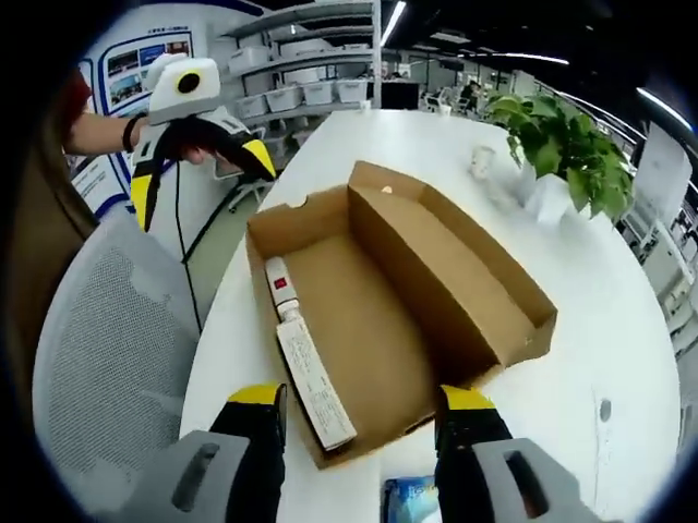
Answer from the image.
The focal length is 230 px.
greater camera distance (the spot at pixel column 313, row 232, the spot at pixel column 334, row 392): the spot at pixel column 313, row 232
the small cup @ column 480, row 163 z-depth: 0.497 metres
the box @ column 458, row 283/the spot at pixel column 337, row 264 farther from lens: the spot at pixel column 337, row 264
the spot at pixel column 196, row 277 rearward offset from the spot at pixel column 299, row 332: 1.129 metres
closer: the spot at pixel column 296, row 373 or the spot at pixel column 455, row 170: the spot at pixel column 296, row 373
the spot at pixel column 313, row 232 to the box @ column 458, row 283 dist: 0.219 metres
